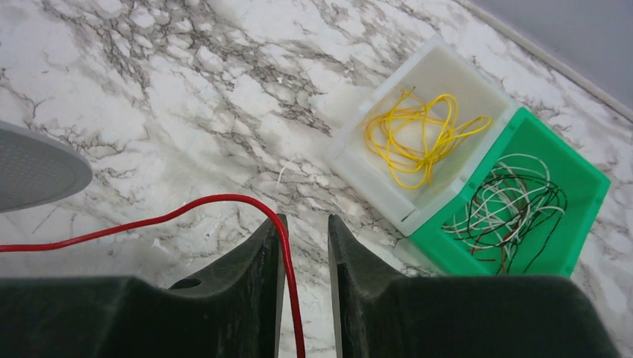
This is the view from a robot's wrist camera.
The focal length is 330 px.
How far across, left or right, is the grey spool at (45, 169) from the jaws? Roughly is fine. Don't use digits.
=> left by five inches
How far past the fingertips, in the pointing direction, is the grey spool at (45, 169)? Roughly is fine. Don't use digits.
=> one inch
